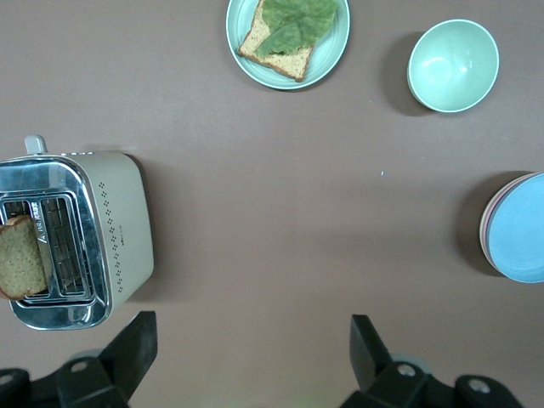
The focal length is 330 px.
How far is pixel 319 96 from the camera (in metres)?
0.56

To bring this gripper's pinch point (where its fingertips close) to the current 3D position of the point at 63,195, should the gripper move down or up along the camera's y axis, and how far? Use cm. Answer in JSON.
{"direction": "up", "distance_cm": 7.9}

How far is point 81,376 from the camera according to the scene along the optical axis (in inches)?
4.02

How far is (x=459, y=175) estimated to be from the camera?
578 mm

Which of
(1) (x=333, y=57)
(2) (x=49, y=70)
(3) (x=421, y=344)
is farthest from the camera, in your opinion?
(3) (x=421, y=344)

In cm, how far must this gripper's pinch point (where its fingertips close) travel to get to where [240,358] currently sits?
55.4

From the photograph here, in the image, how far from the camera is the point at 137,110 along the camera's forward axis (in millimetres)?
580

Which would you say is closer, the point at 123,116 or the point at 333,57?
the point at 333,57

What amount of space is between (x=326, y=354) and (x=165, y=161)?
483 millimetres

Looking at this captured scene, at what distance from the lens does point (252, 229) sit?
0.61 meters

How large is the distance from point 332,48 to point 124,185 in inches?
15.96

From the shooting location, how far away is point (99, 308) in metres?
0.48

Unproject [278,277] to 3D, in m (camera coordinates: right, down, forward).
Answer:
(0.007, 0.132, 0.625)

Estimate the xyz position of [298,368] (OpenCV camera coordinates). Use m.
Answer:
(0.048, 0.323, 0.658)

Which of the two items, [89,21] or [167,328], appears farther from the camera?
[167,328]

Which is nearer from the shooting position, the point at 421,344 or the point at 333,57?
the point at 333,57

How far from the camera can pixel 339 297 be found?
627mm

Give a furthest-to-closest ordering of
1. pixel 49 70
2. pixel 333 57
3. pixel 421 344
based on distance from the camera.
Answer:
pixel 421 344
pixel 49 70
pixel 333 57

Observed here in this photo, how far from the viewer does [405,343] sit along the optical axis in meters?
0.64

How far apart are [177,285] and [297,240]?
248 millimetres

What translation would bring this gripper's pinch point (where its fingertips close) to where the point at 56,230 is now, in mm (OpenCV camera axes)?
(-300, -29, 301)

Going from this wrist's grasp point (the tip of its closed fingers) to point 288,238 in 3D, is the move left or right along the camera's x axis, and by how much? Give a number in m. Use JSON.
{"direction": "right", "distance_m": 0.036}

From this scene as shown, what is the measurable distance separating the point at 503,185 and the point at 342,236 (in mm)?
297

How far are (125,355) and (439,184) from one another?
0.58 metres

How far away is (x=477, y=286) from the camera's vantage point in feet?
2.01

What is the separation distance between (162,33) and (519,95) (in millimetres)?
612

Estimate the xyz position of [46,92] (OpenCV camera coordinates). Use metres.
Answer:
(-0.406, -0.205, 0.580)
